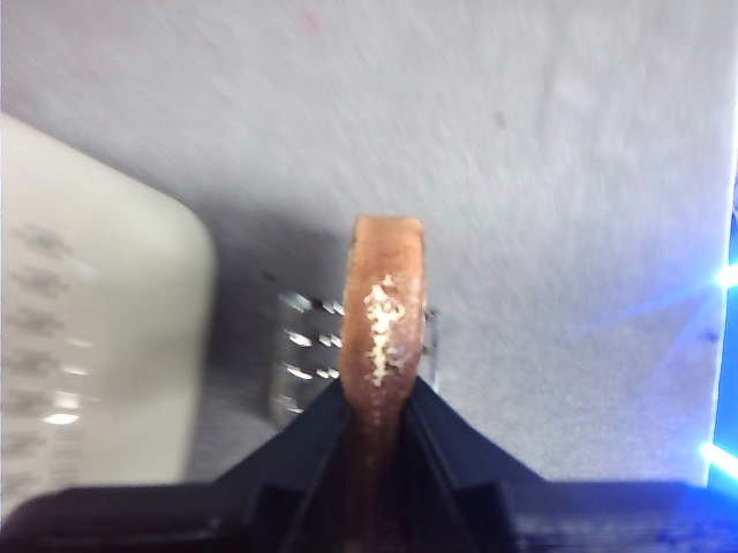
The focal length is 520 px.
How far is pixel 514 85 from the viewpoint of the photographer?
30.7 centimetres

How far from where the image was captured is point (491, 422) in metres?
0.294

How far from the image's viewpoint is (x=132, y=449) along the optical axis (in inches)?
9.51

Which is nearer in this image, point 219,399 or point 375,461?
point 375,461

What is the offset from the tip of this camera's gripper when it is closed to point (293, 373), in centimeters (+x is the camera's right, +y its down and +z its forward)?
(-5.0, 3.1, 18.0)

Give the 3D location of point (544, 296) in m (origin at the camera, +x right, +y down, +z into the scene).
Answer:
(0.094, 0.011, 0.295)

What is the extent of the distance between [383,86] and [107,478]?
0.253m

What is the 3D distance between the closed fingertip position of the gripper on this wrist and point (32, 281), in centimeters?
12.2

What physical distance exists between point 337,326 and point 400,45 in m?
0.175

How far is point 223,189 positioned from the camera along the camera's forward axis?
32.9cm

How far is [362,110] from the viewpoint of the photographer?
12.59 inches

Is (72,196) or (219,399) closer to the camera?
(72,196)

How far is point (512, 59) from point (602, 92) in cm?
5.4

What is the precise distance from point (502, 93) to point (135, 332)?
235 millimetres

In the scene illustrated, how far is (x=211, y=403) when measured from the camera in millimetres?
318

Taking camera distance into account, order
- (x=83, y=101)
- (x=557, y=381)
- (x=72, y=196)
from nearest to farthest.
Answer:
(x=72, y=196), (x=557, y=381), (x=83, y=101)

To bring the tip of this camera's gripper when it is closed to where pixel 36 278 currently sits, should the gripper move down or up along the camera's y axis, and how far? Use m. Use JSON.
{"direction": "up", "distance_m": 0.027}

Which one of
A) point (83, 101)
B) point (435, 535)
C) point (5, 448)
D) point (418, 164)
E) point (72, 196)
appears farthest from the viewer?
point (83, 101)

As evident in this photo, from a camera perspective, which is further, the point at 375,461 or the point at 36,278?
the point at 36,278

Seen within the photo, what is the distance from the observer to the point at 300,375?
312 millimetres

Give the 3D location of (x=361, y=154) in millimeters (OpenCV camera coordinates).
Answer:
(-10, -74, 318)

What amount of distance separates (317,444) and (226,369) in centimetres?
24.3

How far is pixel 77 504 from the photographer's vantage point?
0.055 m

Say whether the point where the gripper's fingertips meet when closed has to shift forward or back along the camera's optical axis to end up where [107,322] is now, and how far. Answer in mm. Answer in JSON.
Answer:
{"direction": "forward", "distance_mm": 80}

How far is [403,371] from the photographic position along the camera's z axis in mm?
105

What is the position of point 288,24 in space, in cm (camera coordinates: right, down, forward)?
(-5.6, -15.9, 33.1)

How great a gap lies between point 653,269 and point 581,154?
74 mm
